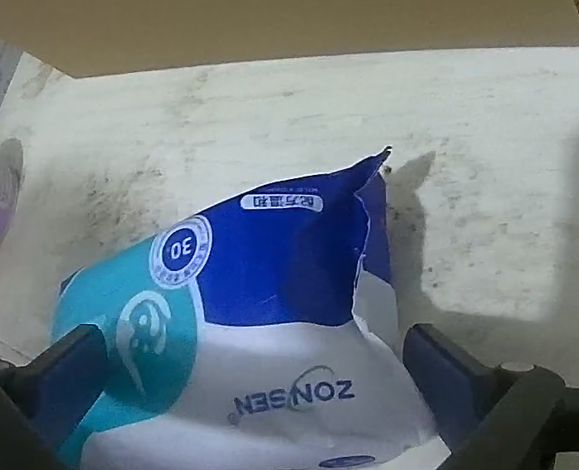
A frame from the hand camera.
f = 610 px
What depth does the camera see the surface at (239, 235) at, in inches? Its depth is about 5.2 in.
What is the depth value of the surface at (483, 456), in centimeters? I'd estimate 7.0 cm.
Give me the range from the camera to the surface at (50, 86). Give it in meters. Somewhere near 0.361 m.
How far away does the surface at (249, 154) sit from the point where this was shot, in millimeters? Close to 233 mm.
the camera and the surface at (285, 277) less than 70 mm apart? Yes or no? No
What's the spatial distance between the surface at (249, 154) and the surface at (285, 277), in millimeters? Roughly 116 mm in a straight line.
